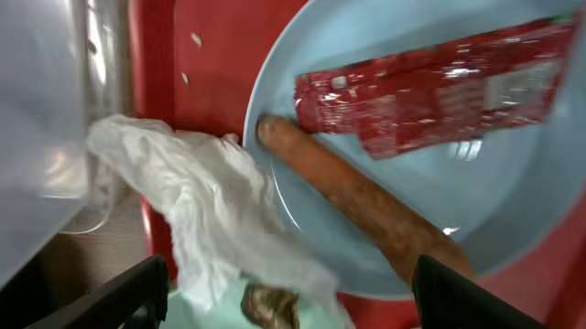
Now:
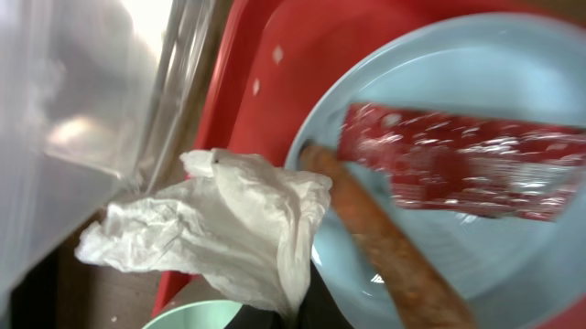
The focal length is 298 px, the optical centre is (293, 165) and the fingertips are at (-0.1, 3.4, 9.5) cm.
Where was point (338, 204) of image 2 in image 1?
[304, 172]
